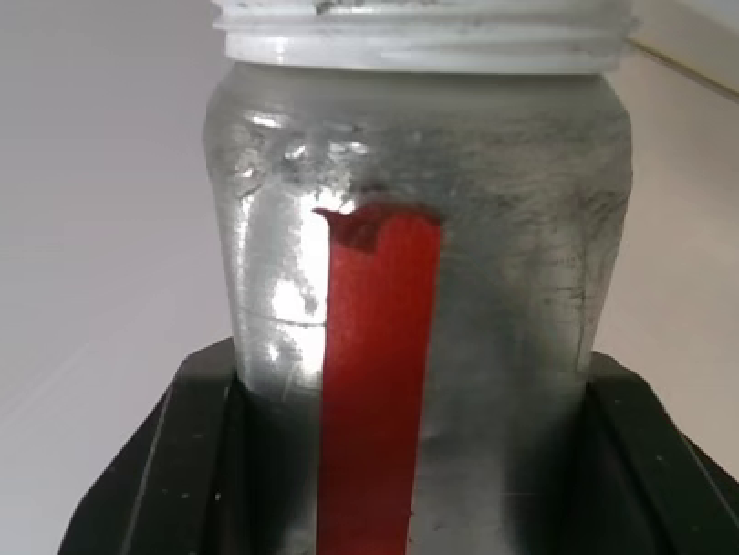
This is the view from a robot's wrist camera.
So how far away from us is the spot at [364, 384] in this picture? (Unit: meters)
Around 0.067 m.
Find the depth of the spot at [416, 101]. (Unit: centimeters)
Around 6.2 cm.
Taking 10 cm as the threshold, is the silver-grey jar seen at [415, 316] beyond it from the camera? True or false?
False.
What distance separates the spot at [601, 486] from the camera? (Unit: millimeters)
Around 73 mm.
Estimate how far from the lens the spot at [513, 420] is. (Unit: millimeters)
Around 70 mm.
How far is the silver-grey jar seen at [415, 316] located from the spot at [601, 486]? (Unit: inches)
Around 1.1 in.
